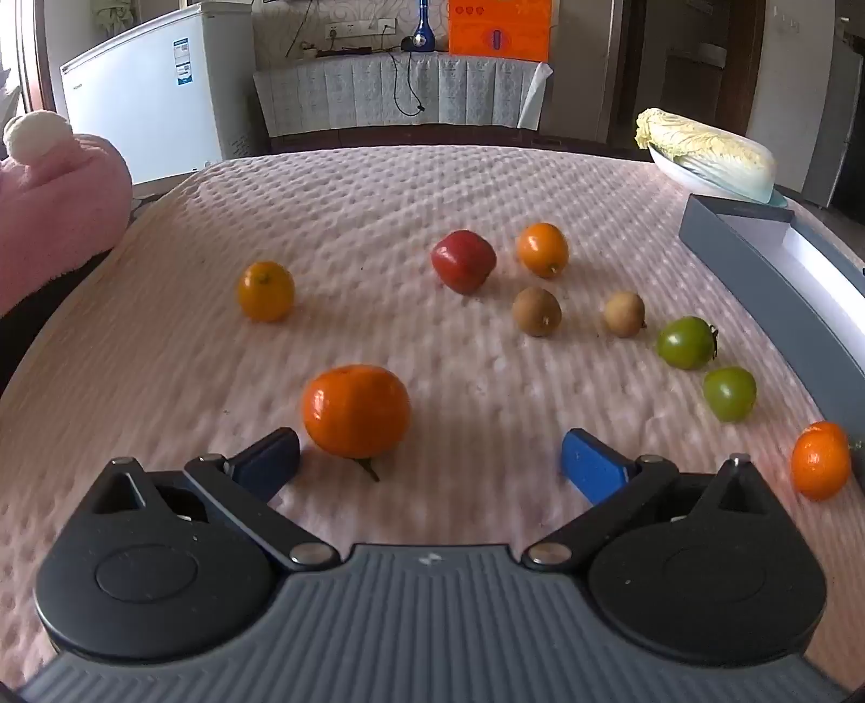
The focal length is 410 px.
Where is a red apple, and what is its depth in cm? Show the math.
Position in the image: (464, 257)
Edges: (439, 242), (486, 278)
Span in the image = sqrt((486 - 439)^2 + (278 - 242)^2) = 59 px
Real span ≈ 3.3 cm
Distance = focal length * real span / span in the image = 410 * 3.3 / 59 = 22.9 cm
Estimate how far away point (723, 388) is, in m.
0.156
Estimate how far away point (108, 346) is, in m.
0.192
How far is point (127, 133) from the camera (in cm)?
119.7
